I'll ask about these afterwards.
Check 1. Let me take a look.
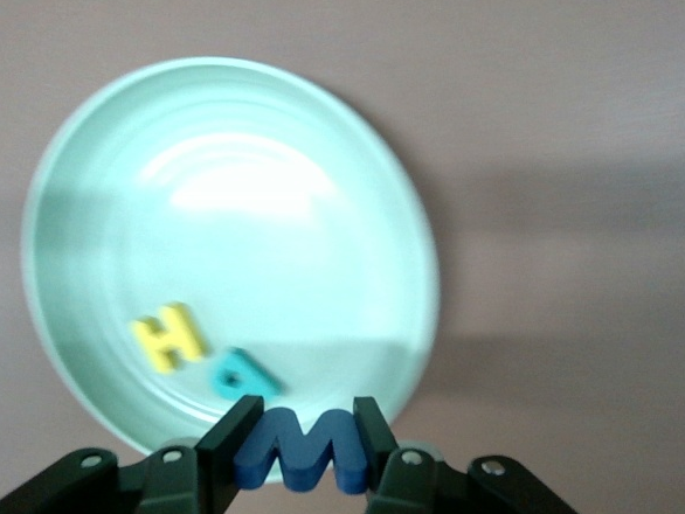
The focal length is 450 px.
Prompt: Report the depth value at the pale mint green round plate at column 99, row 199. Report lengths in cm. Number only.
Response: 22.9

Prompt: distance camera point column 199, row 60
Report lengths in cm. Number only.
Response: 19.2

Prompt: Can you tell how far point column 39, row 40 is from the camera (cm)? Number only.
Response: 23.0

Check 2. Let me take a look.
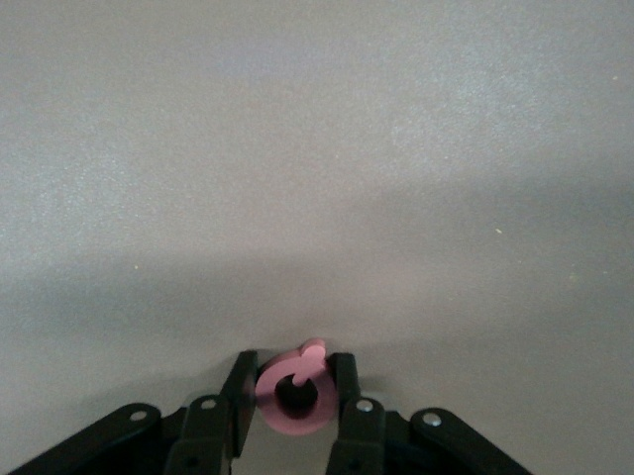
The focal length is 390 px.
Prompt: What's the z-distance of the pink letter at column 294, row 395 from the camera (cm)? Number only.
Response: 15.6

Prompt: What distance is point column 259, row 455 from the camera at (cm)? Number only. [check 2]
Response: 16.0

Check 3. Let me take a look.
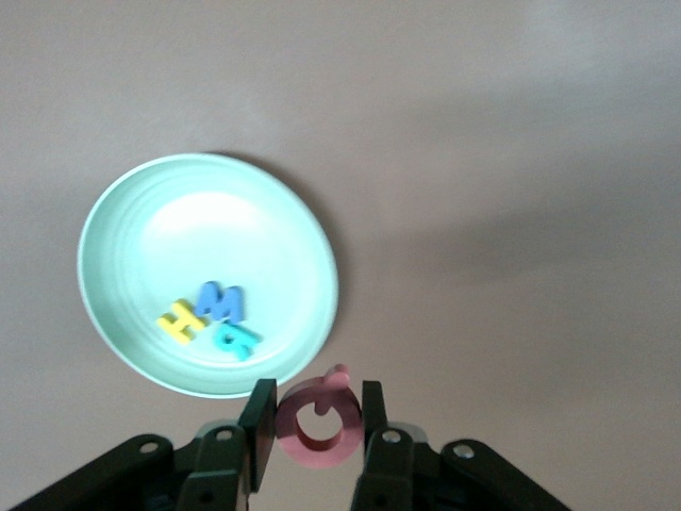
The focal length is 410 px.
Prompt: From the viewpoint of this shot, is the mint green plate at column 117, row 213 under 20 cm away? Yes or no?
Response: no

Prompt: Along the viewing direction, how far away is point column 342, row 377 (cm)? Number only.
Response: 14.8

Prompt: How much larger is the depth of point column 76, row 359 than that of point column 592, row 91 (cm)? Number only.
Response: 7.9

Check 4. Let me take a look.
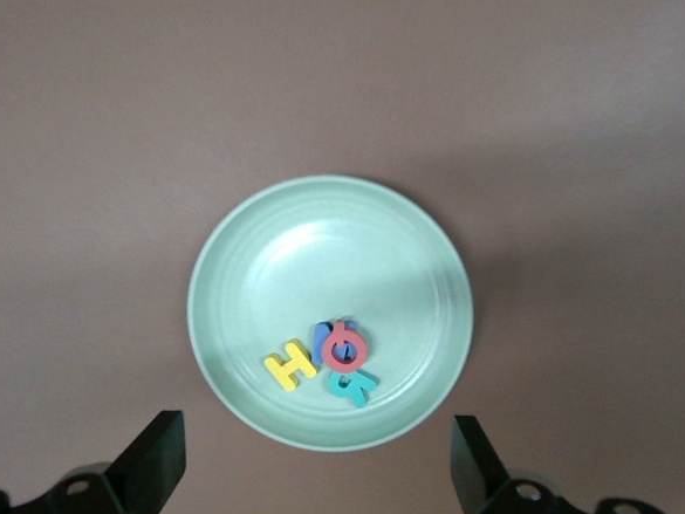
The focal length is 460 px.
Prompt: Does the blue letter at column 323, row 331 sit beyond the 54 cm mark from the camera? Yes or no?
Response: no

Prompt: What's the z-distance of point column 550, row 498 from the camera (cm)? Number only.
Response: 10.1

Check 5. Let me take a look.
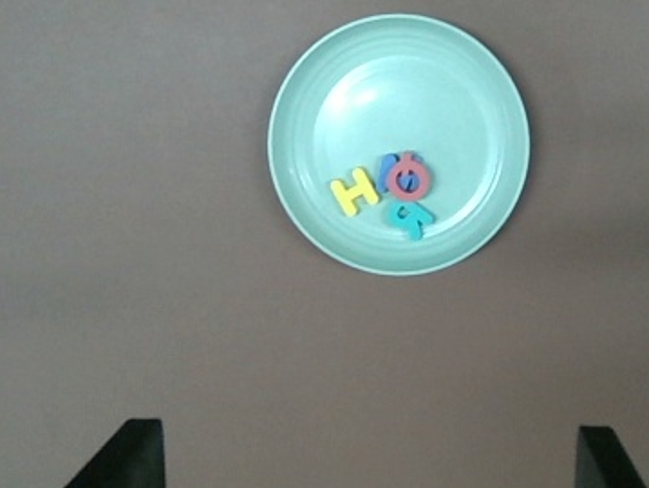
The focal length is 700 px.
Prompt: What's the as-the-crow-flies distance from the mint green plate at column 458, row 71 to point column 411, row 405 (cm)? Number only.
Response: 28.2

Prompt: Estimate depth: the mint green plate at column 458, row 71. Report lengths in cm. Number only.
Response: 52.4

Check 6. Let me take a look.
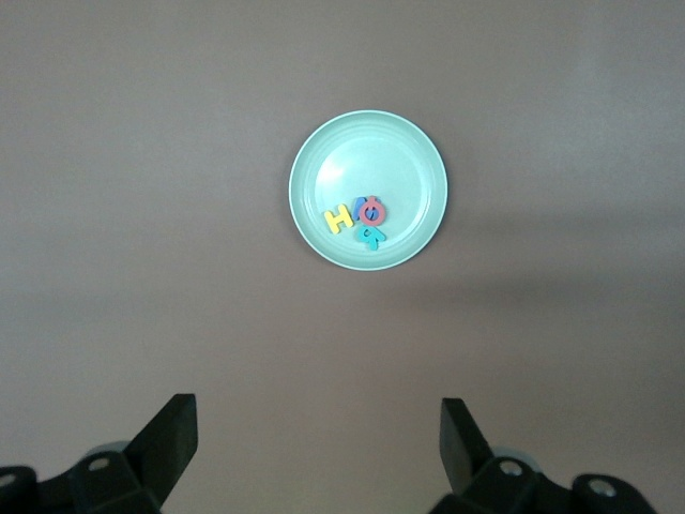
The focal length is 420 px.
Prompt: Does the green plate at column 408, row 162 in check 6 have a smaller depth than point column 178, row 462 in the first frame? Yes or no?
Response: no

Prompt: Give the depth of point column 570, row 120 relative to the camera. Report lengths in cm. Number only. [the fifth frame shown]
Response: 52.5

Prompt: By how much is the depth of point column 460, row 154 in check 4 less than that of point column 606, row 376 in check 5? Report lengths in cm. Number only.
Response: 24.6

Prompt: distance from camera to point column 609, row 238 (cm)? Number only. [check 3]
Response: 32.1

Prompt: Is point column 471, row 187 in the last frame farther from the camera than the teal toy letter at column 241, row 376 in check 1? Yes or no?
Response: yes

